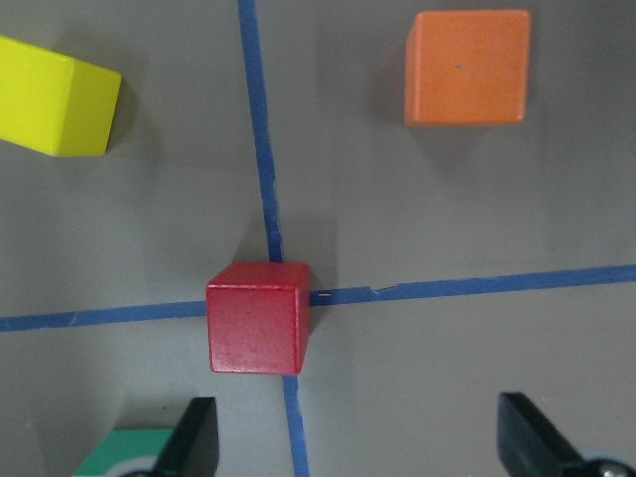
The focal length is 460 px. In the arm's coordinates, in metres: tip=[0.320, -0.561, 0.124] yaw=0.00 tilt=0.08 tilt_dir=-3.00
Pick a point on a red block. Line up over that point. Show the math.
Red block: at (256, 302)
Going straight down, the gripper lands at: (357, 312)
Offset right in the picture ≈ -0.049 m
Offset up in the picture ≈ 0.019 m
Picture right, in the arm's axes = (cos(yaw), sin(yaw)) = (cos(0.00), sin(0.00)) = (1.000, 0.000)
Picture up, in the arm's axes = (-sin(yaw), cos(yaw)) = (0.000, 1.000)
Move = offset right × picture right + offset up × picture up = -0.049 × (1.000, 0.000) + 0.019 × (0.000, 1.000) = (-0.049, 0.019) m
New position = tip + move = (0.320, -0.561) + (-0.049, 0.019) = (0.271, -0.542) m
Distance to move = √((-0.049)² + 0.019²) = 0.053 m
Lined up to begin with (within 0.02 m)? 0.053 ≥ 0.02, so no
